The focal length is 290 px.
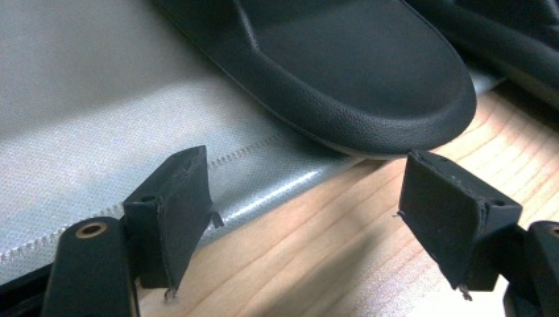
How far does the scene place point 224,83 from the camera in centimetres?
14.1

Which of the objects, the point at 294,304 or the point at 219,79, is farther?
the point at 219,79

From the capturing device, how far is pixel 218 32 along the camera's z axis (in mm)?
116

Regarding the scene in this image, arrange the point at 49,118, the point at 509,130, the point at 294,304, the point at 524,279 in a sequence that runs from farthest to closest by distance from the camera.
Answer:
the point at 509,130, the point at 49,118, the point at 294,304, the point at 524,279

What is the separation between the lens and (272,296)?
97 mm

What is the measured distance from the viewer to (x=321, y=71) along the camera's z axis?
106 millimetres

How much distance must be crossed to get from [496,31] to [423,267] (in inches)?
4.67

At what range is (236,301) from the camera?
0.095 m

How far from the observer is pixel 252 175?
113 mm

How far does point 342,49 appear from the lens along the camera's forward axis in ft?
0.377

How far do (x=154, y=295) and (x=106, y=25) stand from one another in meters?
0.144

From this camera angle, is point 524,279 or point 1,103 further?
point 1,103

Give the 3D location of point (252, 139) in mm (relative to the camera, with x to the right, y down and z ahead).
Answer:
(-12, -8, 125)

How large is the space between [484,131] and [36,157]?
0.206 metres

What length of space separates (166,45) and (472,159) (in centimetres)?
16.7

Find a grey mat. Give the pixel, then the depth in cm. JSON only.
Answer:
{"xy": [99, 99], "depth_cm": 12.8}

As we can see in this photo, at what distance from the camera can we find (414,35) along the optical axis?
0.124m

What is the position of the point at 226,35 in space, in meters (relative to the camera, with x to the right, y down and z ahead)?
(-0.021, -0.049, 0.113)
